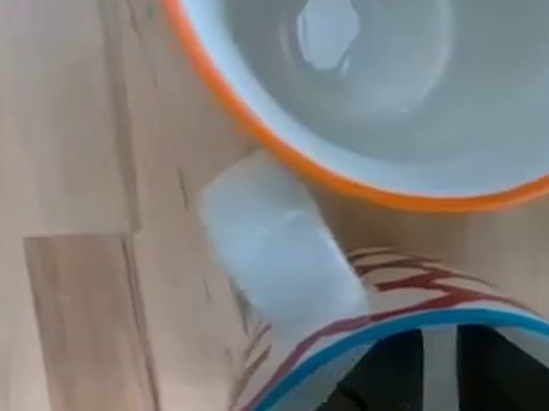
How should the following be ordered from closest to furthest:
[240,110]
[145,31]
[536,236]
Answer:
1. [240,110]
2. [536,236]
3. [145,31]

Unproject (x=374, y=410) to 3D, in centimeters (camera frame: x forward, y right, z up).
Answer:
(6.5, 1.2, -2.5)

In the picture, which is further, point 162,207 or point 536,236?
point 162,207

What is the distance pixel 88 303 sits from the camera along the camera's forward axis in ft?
0.795

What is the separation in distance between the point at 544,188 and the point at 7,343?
22.7 cm

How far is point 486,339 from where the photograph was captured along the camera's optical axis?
0.086m

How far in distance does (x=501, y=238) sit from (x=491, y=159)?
116mm

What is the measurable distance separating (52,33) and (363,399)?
204 millimetres

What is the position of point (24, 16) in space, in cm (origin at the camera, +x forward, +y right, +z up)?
(22.9, -8.8, 6.8)

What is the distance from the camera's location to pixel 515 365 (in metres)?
0.075

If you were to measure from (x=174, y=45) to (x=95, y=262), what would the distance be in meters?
0.091

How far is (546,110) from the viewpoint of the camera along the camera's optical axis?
96mm

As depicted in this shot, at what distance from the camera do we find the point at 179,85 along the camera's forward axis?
0.231 metres

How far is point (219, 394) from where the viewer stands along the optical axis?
24.7cm

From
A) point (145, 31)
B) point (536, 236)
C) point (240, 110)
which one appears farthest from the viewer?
point (145, 31)

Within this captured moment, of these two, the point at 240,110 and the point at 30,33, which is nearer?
the point at 240,110

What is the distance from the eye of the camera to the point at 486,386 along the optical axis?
75mm

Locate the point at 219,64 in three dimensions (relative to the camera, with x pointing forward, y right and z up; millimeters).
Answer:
(80, -7, 19)

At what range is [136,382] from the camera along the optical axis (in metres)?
0.246

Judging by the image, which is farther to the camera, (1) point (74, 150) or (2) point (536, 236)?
(1) point (74, 150)

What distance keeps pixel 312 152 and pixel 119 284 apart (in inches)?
6.95

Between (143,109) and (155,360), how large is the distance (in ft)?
0.337

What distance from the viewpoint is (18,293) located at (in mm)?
242
